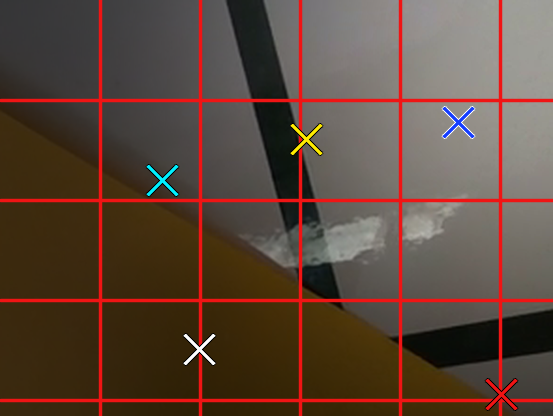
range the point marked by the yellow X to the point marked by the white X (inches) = 1
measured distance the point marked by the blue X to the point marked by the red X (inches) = 1
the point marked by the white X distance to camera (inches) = 3
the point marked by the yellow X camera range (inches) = 3
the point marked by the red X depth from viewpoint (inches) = 3
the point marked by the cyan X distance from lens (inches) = 3
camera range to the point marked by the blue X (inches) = 3
